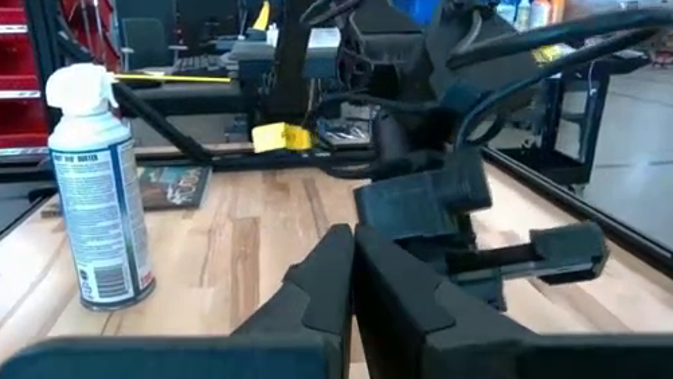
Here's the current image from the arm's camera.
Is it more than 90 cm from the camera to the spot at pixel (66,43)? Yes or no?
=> No
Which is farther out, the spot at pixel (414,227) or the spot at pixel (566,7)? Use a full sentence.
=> Between the spot at pixel (566,7) and the spot at pixel (414,227), the one that lies farther from the camera is the spot at pixel (566,7).
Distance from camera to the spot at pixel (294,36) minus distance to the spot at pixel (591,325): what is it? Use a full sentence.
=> The distance from the camera to the spot at pixel (294,36) minus the distance to the spot at pixel (591,325) comes out to 19.6 cm.
